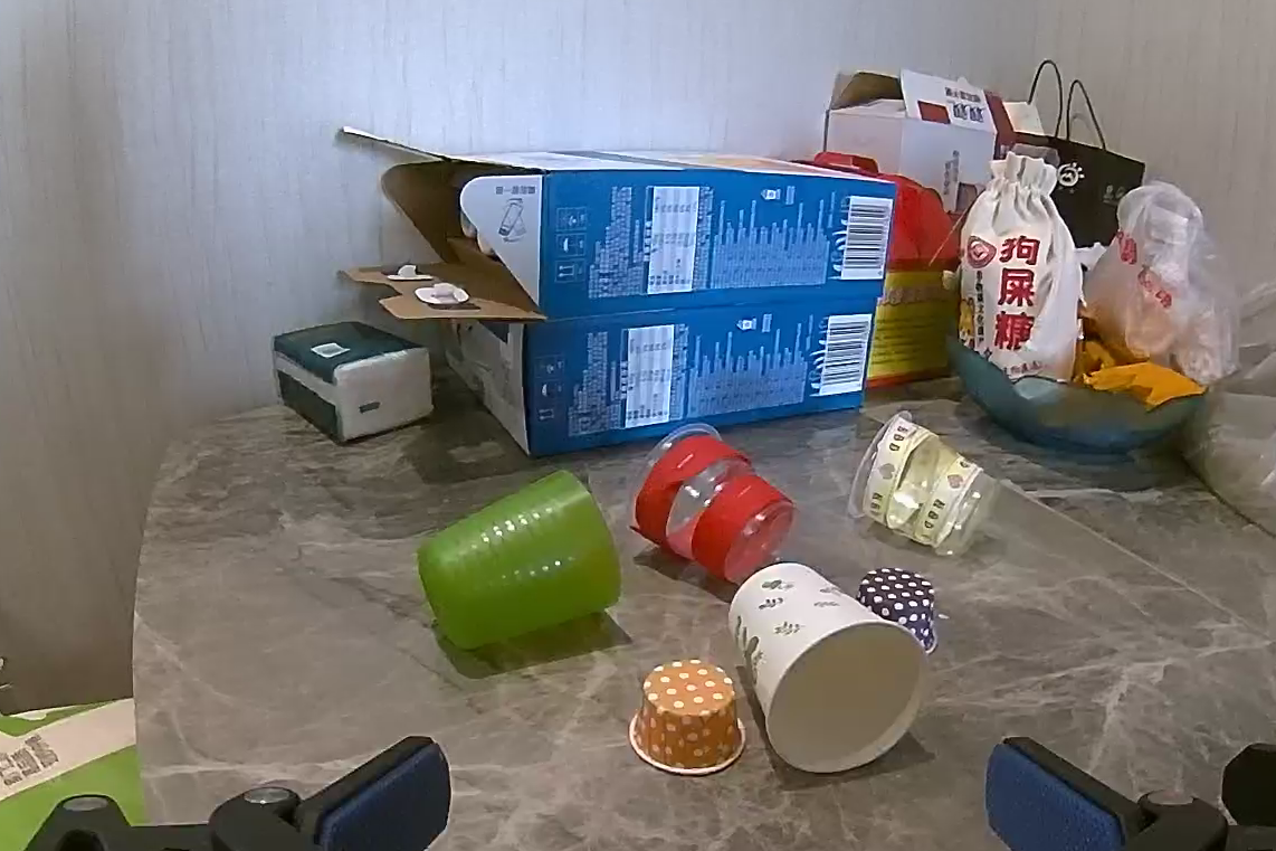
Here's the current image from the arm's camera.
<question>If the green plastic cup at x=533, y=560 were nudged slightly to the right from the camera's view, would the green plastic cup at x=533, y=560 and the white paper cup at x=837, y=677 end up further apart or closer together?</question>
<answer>closer together</answer>
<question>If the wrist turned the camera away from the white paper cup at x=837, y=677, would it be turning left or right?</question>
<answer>left</answer>
